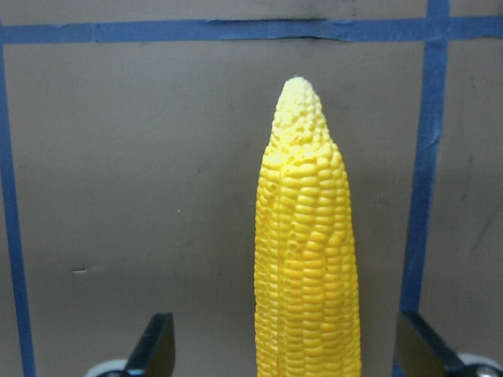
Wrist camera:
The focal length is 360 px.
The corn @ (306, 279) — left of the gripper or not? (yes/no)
no
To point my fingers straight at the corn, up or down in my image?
up
